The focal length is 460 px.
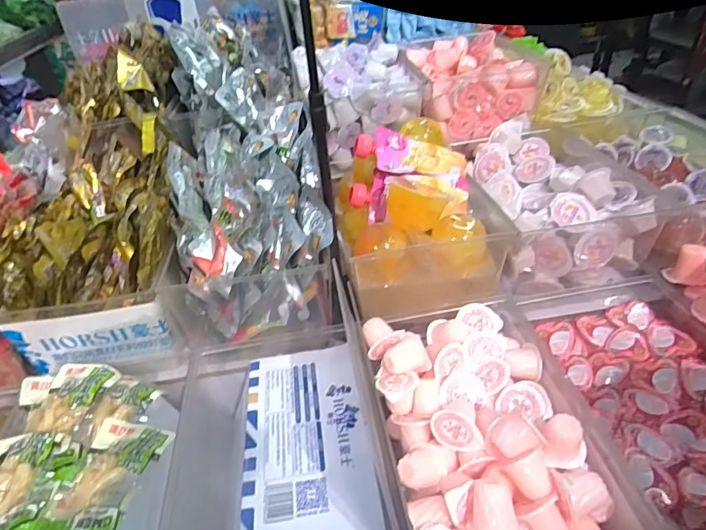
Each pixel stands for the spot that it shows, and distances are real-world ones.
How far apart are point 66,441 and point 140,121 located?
473 millimetres

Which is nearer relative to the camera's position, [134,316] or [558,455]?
[558,455]

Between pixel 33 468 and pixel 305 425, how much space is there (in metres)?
0.272

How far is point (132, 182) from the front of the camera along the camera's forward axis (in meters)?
0.665

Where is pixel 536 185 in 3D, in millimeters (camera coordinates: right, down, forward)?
(289, -125, 738)

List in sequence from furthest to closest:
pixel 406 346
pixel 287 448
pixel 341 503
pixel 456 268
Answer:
pixel 456 268
pixel 406 346
pixel 287 448
pixel 341 503

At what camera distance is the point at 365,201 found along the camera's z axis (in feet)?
2.091

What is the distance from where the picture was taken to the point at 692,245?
2.002 ft

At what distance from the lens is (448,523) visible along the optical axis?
1.381 feet

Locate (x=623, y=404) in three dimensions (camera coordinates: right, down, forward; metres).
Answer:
(0.315, 0.162, 0.547)

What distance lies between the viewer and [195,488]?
0.541 meters

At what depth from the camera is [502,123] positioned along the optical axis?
80.9 centimetres

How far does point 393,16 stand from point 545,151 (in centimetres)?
47.4

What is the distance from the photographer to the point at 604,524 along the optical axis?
42.6cm

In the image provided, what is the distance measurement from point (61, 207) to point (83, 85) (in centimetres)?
35.4

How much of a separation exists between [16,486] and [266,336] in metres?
0.297

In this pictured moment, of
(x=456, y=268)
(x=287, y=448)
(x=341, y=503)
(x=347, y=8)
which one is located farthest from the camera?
(x=347, y=8)

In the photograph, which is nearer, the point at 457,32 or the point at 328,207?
the point at 328,207

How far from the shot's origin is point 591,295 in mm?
649

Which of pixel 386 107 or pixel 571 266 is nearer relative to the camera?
pixel 571 266

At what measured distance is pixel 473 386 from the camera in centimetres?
50.4

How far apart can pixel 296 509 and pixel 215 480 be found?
19.0 centimetres

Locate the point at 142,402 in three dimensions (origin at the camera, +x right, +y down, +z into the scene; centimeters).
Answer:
(-24.6, 16.1, 53.0)
